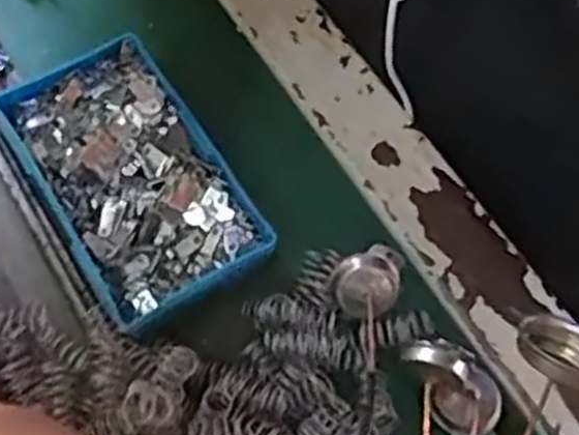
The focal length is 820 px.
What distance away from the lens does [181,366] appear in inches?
11.45

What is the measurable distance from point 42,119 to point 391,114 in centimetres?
15.4

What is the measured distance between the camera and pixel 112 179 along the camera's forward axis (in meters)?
0.335

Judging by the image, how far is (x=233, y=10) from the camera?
0.380 meters

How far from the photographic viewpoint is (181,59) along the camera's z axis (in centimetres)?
38.0

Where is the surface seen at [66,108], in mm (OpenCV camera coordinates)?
(-95, -46, 338)

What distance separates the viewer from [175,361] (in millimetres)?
291

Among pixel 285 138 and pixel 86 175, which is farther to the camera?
pixel 285 138

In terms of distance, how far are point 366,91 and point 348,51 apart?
2.2 cm

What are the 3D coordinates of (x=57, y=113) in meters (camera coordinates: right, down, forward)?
(-0.099, -0.044, 0.337)

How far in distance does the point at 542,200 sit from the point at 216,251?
0.132 metres

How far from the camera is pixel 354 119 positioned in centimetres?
36.8

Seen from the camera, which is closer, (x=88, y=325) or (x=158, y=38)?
(x=88, y=325)

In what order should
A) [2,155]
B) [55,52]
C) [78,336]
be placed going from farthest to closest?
[55,52], [2,155], [78,336]

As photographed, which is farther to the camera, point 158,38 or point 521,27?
point 158,38

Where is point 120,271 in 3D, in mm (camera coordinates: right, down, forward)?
(-67, 21, 322)

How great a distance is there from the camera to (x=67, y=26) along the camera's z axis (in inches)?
14.77

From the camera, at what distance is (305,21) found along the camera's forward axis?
0.383 meters

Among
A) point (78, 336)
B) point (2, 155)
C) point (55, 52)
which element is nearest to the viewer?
point (78, 336)

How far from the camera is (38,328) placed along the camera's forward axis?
0.936ft

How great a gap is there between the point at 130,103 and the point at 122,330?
10.0 cm

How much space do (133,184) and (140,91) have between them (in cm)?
4.1

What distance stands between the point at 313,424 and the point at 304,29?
0.178 m
